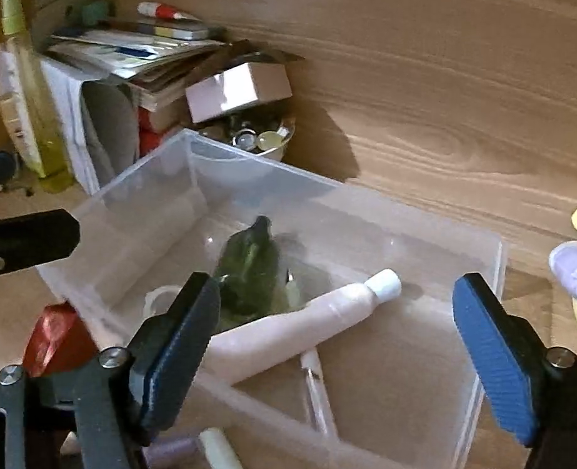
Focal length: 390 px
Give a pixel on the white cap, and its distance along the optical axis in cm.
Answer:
(384, 285), 26 cm
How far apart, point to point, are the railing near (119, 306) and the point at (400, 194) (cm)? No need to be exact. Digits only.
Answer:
no railing in view
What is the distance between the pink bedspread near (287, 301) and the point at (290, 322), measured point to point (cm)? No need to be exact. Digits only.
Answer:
not in the image
